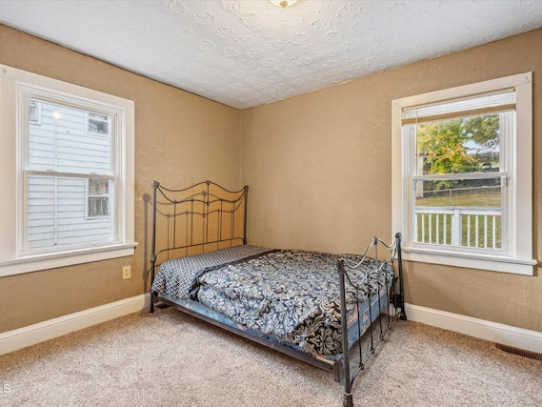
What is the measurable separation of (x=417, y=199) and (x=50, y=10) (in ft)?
10.2

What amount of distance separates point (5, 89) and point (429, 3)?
2891 mm

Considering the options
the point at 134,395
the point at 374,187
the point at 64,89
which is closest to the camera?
the point at 134,395

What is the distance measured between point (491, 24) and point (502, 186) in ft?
3.82

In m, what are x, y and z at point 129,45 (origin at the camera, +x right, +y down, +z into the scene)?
(-1.12, -1.24, 2.21)

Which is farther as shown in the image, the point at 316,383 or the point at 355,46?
the point at 355,46

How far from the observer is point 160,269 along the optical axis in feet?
8.70

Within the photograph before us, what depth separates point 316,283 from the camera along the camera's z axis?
200 cm

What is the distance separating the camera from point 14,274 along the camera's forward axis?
203 centimetres

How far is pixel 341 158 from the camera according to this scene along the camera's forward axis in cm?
297

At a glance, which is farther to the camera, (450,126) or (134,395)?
(450,126)

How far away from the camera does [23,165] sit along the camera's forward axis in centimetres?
209

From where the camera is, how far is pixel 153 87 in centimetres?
286

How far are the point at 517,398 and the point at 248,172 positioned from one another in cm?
312

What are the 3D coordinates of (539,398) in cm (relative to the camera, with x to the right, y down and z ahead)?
(147, 107, 159)

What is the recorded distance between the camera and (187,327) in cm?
241

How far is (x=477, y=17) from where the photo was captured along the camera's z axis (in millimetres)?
1920

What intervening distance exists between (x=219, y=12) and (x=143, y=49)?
0.82 metres

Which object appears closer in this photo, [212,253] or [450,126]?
[450,126]

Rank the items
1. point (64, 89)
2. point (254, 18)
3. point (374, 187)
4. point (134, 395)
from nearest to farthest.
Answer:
point (134, 395) < point (254, 18) < point (64, 89) < point (374, 187)

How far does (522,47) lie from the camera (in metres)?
2.13

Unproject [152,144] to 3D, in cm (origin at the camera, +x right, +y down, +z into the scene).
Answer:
(-121, -60, 287)

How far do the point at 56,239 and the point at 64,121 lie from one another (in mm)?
979
